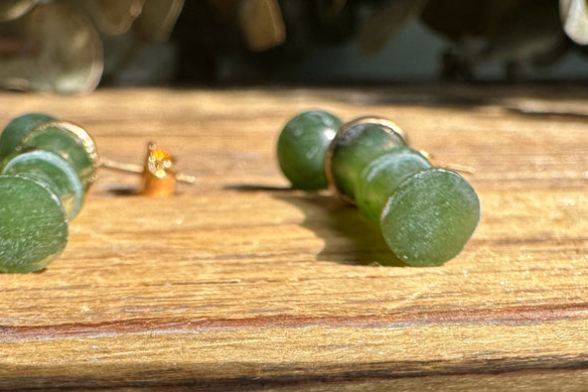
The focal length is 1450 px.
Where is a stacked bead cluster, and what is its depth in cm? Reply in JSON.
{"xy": [382, 182], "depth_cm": 9.6}
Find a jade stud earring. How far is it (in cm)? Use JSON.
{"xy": [45, 189], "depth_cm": 8.9}
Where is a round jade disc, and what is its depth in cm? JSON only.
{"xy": [16, 224], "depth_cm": 8.8}
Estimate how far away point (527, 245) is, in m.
0.10
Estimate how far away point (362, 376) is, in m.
0.08
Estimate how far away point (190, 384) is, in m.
0.07
